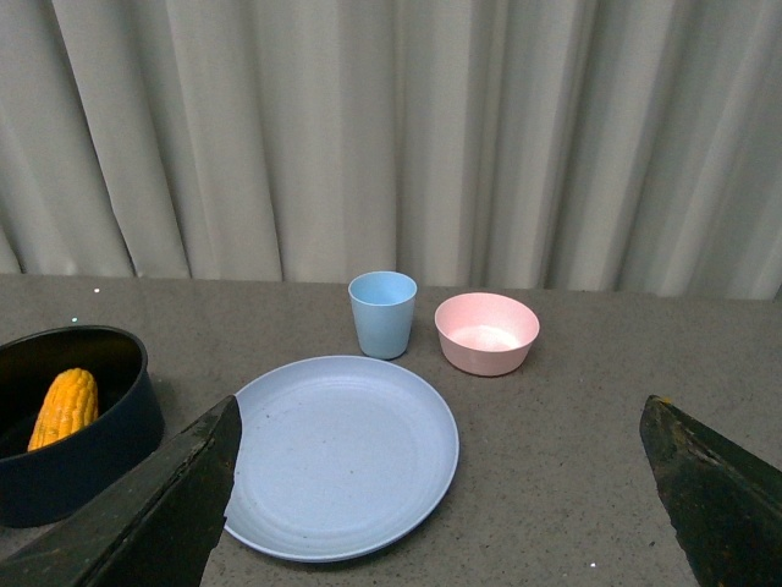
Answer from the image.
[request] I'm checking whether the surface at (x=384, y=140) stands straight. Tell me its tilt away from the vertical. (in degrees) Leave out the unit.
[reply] 1
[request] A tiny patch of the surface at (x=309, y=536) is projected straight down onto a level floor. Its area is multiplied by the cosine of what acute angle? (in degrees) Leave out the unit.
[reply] 6
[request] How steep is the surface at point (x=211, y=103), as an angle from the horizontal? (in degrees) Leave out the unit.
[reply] 88
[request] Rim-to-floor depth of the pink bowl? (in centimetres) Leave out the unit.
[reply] 4
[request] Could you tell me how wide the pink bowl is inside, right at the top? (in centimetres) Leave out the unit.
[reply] 11
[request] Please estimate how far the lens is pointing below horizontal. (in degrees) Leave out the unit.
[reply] 30
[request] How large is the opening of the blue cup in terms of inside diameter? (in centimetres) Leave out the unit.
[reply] 7
